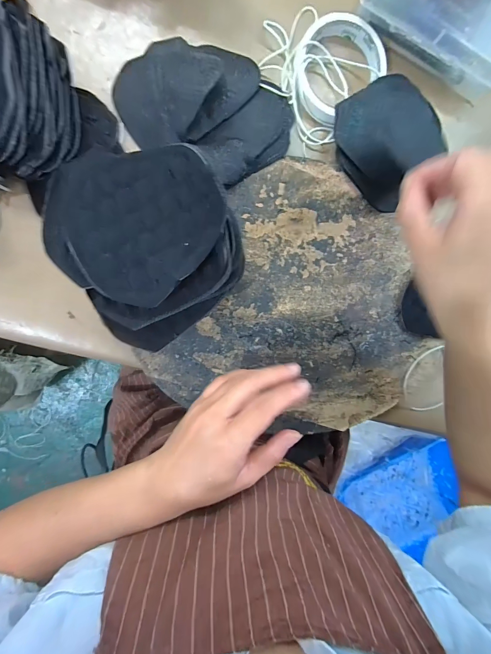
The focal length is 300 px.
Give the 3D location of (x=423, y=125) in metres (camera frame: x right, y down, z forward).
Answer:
(0.185, -0.209, 0.313)

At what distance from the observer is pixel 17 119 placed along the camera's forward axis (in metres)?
0.225

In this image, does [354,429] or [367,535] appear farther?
[354,429]

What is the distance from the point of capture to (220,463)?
0.699 ft

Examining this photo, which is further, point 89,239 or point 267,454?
point 267,454

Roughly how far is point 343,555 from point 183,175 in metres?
0.299

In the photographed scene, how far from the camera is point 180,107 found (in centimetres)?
26.6

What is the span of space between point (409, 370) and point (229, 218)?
10.43 inches

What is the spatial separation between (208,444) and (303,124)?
0.318 metres

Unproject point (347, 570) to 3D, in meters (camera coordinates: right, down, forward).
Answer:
(0.075, 0.179, 0.221)

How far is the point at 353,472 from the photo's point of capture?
3.071 ft

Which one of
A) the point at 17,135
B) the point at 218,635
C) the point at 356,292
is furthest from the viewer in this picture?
the point at 356,292

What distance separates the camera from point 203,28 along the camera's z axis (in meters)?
0.291

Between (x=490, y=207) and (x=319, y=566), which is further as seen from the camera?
(x=319, y=566)

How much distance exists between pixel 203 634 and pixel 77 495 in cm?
14.7

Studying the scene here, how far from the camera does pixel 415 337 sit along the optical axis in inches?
13.42

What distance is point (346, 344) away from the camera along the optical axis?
332 millimetres

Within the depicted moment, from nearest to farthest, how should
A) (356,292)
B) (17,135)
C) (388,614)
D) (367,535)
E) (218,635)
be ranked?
1. (218,635)
2. (388,614)
3. (17,135)
4. (367,535)
5. (356,292)

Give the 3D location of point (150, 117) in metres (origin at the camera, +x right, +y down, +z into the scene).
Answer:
(-0.087, -0.192, 0.277)

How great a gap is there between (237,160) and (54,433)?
106.5 cm

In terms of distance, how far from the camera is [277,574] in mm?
205

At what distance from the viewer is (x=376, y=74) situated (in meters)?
0.299
